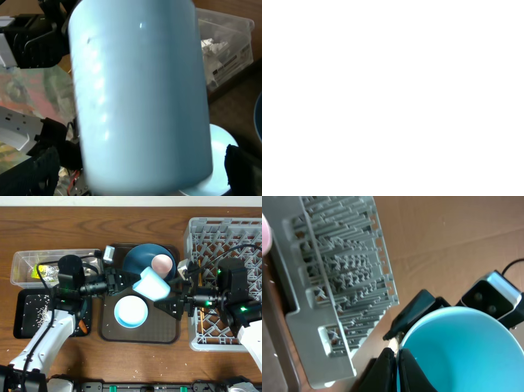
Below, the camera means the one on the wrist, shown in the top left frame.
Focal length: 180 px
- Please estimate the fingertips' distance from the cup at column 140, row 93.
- 4.8 cm.
